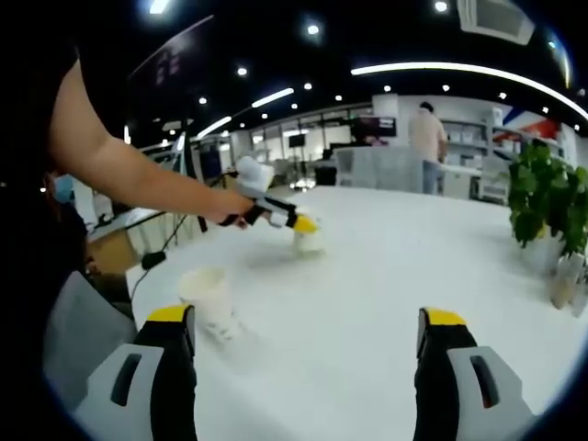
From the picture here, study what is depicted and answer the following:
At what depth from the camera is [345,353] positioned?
21.2 cm

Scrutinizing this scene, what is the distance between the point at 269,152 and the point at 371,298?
5.894 metres

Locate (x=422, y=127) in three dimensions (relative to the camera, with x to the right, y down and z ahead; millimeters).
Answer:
(1358, -1105, 1727)

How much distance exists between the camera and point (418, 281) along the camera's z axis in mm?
318

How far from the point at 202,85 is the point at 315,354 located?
4.540 meters

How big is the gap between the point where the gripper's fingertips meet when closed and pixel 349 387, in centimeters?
14.5

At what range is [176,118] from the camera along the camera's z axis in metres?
3.870

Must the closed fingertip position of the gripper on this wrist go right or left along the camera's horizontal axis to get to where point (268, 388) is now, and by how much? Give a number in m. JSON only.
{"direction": "left", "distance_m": 0.053}

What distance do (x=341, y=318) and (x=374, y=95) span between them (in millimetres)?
5536

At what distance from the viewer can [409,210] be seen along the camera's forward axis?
2.260 feet

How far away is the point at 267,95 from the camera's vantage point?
4141 millimetres

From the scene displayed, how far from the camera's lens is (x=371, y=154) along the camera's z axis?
1.072 meters

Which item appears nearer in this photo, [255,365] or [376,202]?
[255,365]

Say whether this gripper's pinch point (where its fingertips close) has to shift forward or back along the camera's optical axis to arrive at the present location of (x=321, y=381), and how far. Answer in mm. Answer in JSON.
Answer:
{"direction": "forward", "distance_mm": 48}

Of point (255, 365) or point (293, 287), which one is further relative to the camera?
point (293, 287)

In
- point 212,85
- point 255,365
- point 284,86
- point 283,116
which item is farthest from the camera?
point 283,116

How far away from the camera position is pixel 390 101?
154.05 inches

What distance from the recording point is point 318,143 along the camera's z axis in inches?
218.18

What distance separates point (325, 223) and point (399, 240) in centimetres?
25.3

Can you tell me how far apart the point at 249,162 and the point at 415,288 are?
38.1 centimetres

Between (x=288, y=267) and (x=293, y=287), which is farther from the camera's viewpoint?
(x=288, y=267)

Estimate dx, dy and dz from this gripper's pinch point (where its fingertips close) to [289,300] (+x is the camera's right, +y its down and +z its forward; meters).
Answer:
(-0.035, 0.081, 0.198)

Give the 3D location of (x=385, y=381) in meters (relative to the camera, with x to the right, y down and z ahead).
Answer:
(0.097, 0.187, 0.158)

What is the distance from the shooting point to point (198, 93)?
10.251 feet

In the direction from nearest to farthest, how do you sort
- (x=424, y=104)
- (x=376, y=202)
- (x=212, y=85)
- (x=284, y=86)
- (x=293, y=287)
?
1. (x=293, y=287)
2. (x=376, y=202)
3. (x=424, y=104)
4. (x=212, y=85)
5. (x=284, y=86)

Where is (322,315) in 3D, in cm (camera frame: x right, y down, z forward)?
(3.1, 14.6, 28.4)

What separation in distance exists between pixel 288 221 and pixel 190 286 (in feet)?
0.702
